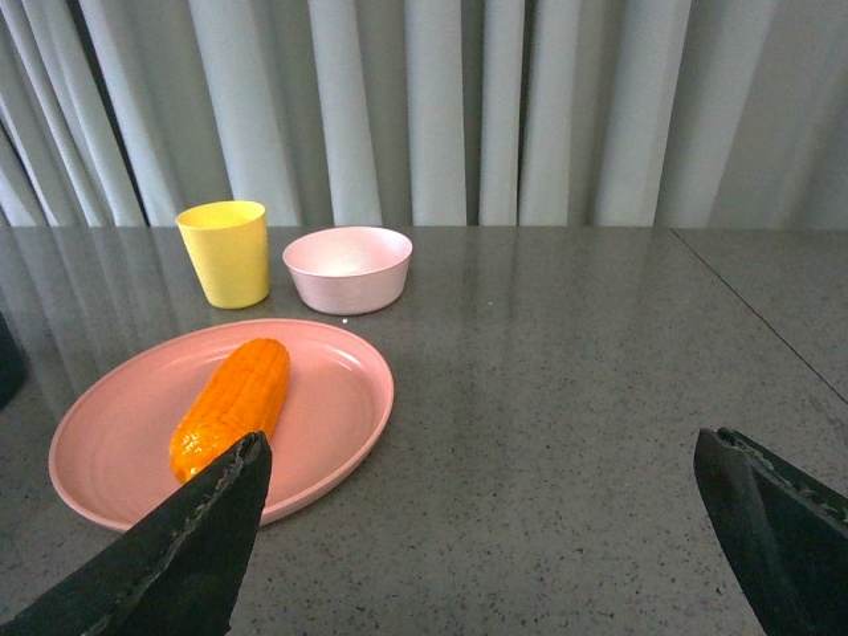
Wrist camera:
(1) I need the length of the yellow cup at pixel (225,232).
Solution: Roughly 4.1 in.
(2) Need to know the nearer one: the yellow cup at pixel (225,232) or the corn at pixel (243,398).
Solution: The corn.
(3) Grasp planning: width of the yellow cup at pixel (225,232)?
Solution: Roughly 2.6 in.
(4) Find the depth of the plate at pixel (110,457).
Solution: Roughly 12.5 in.
